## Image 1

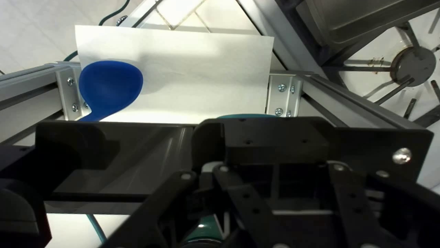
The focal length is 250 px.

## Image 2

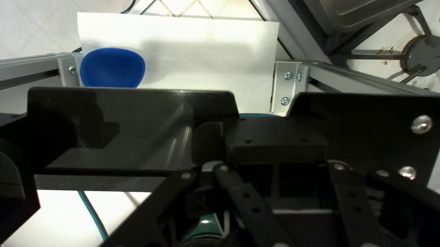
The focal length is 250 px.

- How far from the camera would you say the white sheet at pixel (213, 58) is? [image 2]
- 0.377 m
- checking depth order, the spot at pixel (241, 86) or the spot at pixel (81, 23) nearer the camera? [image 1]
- The spot at pixel (241, 86)
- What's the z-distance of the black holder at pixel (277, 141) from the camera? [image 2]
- 0.138 m
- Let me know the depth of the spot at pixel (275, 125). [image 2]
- 0.156 m
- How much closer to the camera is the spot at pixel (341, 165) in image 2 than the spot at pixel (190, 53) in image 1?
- 0.249 m
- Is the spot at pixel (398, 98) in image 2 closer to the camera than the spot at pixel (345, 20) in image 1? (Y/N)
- Y
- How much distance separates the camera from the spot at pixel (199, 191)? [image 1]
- 0.116 m
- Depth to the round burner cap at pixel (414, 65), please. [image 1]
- 0.444 m
